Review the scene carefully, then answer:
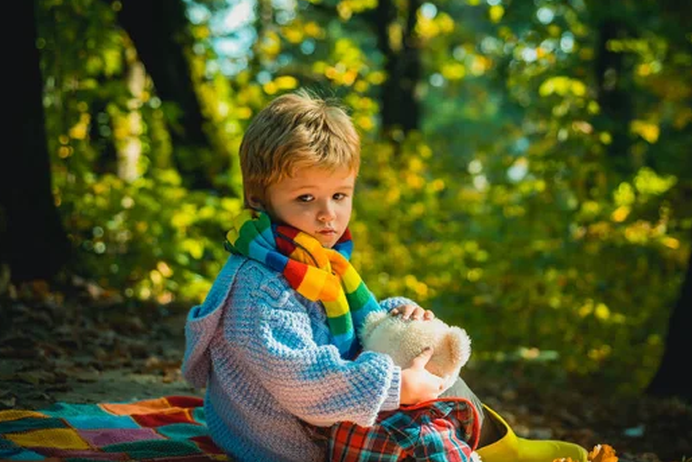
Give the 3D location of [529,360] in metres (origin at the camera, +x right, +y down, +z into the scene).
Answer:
(1.79, 1.26, 7.77)

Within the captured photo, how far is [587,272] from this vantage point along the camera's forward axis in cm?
726

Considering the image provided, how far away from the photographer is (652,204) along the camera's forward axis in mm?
6557

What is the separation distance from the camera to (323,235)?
272 centimetres

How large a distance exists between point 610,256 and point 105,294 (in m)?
4.29

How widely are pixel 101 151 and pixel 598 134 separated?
4.36 m

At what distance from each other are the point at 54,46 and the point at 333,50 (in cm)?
312

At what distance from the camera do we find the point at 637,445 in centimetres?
453

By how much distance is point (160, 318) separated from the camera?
5.75m

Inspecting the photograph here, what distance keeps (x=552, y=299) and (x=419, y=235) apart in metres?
2.29

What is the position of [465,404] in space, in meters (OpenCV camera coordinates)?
(0.39, 0.57, 2.63)

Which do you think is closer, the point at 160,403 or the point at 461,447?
the point at 461,447

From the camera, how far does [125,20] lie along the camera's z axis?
25.4ft

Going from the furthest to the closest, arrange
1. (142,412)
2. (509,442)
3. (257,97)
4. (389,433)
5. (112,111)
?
1. (257,97)
2. (112,111)
3. (142,412)
4. (509,442)
5. (389,433)

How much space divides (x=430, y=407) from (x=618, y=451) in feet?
7.19

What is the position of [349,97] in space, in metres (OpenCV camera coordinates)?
(0.03, -1.34, 8.03)

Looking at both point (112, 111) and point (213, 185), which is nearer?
point (112, 111)

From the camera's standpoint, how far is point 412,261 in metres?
9.25

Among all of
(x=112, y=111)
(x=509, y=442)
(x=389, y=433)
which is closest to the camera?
(x=389, y=433)

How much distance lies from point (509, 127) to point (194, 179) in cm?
462

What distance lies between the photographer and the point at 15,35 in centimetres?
512

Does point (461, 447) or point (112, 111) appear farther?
point (112, 111)

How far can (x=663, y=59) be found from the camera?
820 cm
